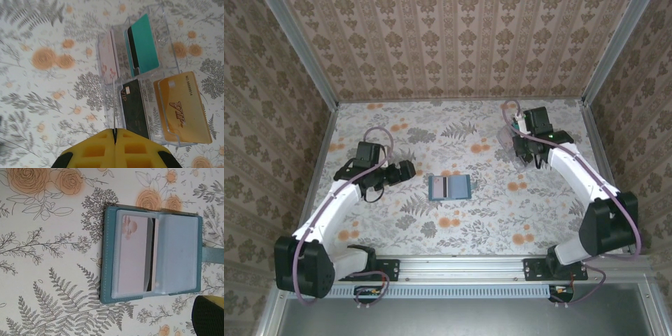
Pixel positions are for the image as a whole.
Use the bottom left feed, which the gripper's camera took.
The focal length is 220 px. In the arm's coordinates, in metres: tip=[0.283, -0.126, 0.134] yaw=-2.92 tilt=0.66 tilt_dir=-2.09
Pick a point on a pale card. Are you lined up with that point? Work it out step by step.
Pale card: at (132, 254)
Where the gripper would land, going straight down: (21, 267)
Gap right in the picture ≈ 0.120 m
Gap up in the picture ≈ 0.005 m
Picture right, in the arm's axes = (cos(yaw), sin(yaw)) = (cos(-2.92), sin(-2.92)) = (-0.976, -0.220)
Picture up, in the arm's axes = (-sin(yaw), cos(yaw)) = (0.220, -0.976)
Move = gap right × picture right + gap up × picture up = 0.120 × (-0.976, -0.220) + 0.005 × (0.220, -0.976) = (-0.116, -0.031) m
New position = tip + move = (0.283, -0.126) + (-0.116, -0.031) = (0.167, -0.157) m
Distance to move = √((-0.116)² + (-0.031)²) = 0.120 m
Lined up (within 0.02 m)? 0.120 ≥ 0.02, so no
